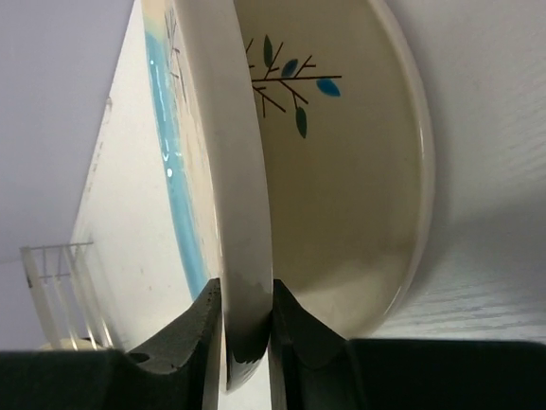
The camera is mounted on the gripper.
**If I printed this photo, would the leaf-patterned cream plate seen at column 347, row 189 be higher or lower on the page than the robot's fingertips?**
Higher.

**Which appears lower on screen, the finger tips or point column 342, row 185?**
The finger tips.

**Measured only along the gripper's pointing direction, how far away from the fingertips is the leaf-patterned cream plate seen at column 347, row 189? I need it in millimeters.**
Roughly 34 mm.

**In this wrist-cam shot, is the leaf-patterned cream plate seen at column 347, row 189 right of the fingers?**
yes

